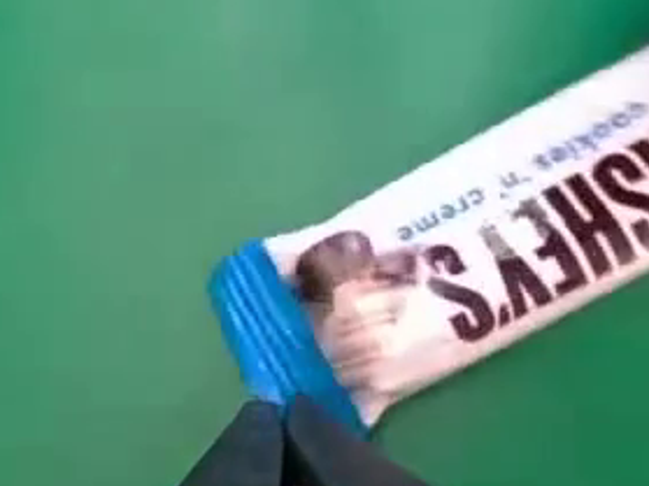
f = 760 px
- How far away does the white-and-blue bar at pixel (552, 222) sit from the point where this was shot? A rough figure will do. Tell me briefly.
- Somewhere near 5 inches.
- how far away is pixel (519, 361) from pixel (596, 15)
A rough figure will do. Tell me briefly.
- I get 2 inches.
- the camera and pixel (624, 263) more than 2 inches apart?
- yes
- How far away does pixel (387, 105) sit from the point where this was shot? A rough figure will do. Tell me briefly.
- 5 inches, roughly.
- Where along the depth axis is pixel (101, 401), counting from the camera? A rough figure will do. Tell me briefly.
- The camera is 5 inches from pixel (101, 401).
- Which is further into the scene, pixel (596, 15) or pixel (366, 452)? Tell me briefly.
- Pixel (596, 15) is farther.
